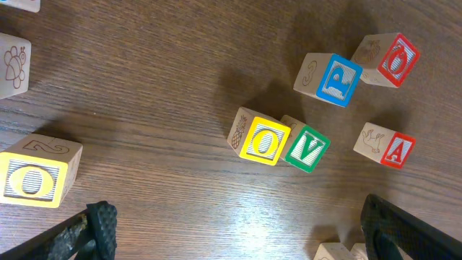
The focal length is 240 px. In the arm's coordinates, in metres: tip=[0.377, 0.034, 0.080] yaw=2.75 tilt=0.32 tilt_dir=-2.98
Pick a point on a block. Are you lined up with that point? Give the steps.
Block: at (39, 162)
Going straight down, the gripper lands at: (197, 141)
Offset right in the picture ≈ -0.089 m
Offset up in the picture ≈ 0.006 m (measured parallel to the ground, though from here the point appears below the landing spot)
Picture right, in the arm's axes = (cos(yaw), sin(yaw)) = (cos(2.75), sin(2.75)) = (-0.924, 0.382)
Picture up, in the arm's axes = (-sin(yaw), cos(yaw)) = (-0.382, -0.924)
Move = offset right × picture right + offset up × picture up = -0.089 × (-0.924, 0.382) + 0.006 × (-0.382, -0.924) = (0.080, -0.040) m
Target = tip + move = (0.377, 0.034) + (0.080, -0.040) = (0.457, -0.006) m
Length of the move = √(0.080² + (-0.040)²) = 0.089 m
Lined up (within 0.02 m)? 0.089 ≥ 0.02, so no
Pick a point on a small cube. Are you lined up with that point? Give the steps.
Small cube: at (382, 144)
Going straight down, the gripper lands at: (197, 141)
Offset right in the picture ≈ 0.156 m
Offset up in the picture ≈ -0.007 m
Picture right, in the arm's axes = (cos(yaw), sin(yaw)) = (cos(2.75), sin(2.75)) = (-0.924, 0.382)
Picture up, in the arm's axes = (-sin(yaw), cos(yaw)) = (-0.382, -0.924)
Move = offset right × picture right + offset up × picture up = 0.156 × (-0.924, 0.382) + (-0.007) × (-0.382, -0.924) = (-0.141, 0.066) m
Target = tip + move = (0.377, 0.034) + (-0.141, 0.066) = (0.236, 0.100) m
Length of the move = √((-0.141)² + 0.066²) = 0.156 m
Lined up (within 0.02 m)? 0.156 ≥ 0.02, so no
